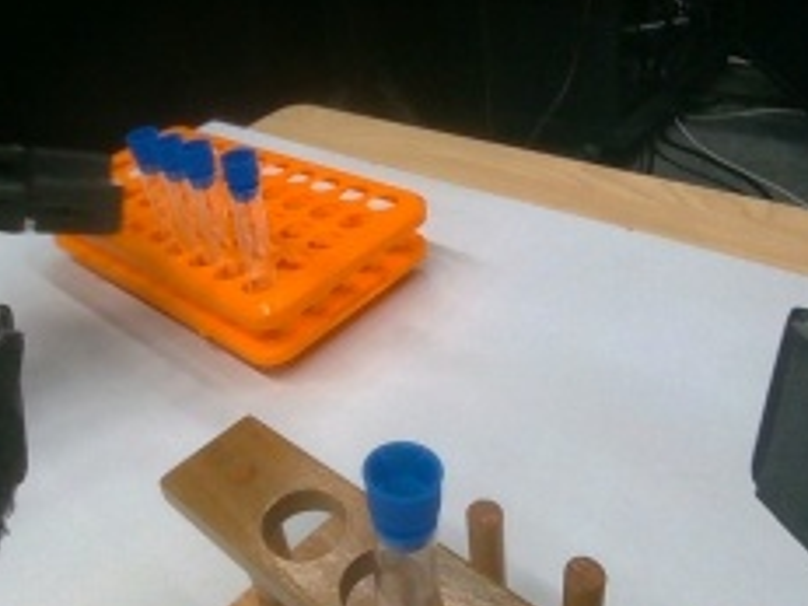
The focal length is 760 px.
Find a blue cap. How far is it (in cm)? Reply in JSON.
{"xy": [400, 467], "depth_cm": 16.0}
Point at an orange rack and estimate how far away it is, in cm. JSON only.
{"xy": [344, 218], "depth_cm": 40.7}
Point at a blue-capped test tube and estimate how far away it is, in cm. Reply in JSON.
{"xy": [243, 162], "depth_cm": 32.6}
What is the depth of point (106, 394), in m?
0.397
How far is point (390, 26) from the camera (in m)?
1.678
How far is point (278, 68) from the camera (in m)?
1.554
